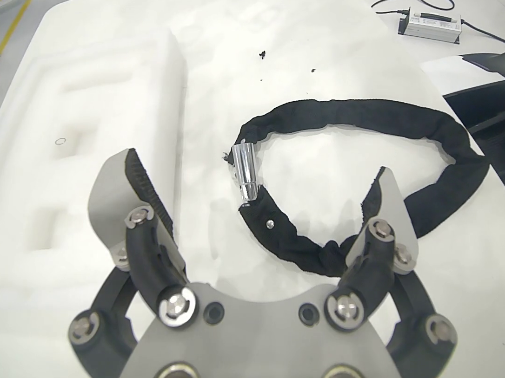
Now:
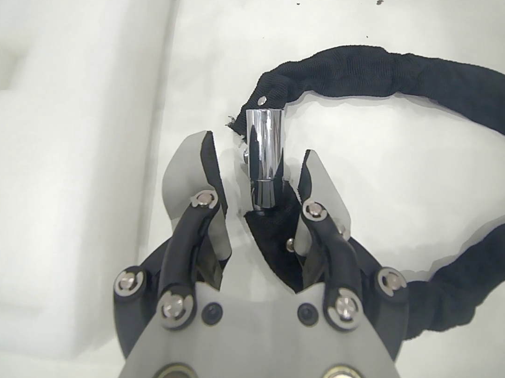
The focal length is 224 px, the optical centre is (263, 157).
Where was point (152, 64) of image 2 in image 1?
[173, 129]
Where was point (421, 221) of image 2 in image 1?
[357, 202]
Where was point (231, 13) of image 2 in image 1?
[220, 91]
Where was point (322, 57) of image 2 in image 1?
[276, 110]
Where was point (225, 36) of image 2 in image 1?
[217, 106]
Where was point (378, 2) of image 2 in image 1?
[312, 70]
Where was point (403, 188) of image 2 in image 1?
[341, 182]
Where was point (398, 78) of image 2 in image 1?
[325, 115]
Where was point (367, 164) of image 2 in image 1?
[315, 171]
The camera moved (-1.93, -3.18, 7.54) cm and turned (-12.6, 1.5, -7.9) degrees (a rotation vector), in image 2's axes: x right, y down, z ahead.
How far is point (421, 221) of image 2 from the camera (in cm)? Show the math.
Match in image 1: (357, 202)
Lens distortion: too large to triangulate
Depth by eye ≈ 13.0 cm
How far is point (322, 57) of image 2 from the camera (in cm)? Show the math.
Match in image 1: (276, 110)
Lens distortion: small
Without the rotation = (276, 110) rotated by (12.6, -1.5, 7.9) degrees = (281, 58)
Shift in x = 281 - 322 = -41 px
Pixels from centre = 281 - 263 = 18 px
Depth = (focal length × move right - pixels from centre × move ahead) / shift = (224 × (-1.93) - 18 × 7.54) / (-41) = (-432.32 - 135.72) / (-41) = -568.04 / (-41) = 13.9 cm
